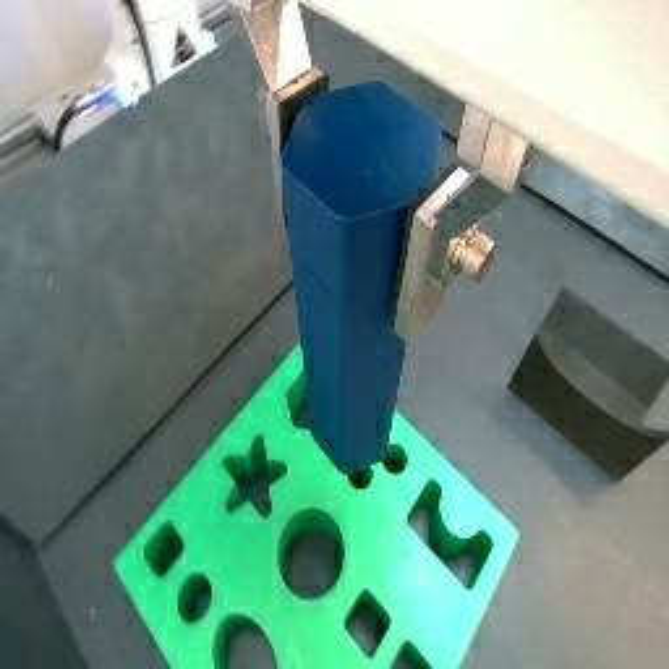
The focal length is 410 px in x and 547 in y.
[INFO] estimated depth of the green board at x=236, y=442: 365 mm
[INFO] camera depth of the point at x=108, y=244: 381 mm
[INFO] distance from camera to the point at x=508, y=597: 351 mm
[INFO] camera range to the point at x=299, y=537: 367 mm
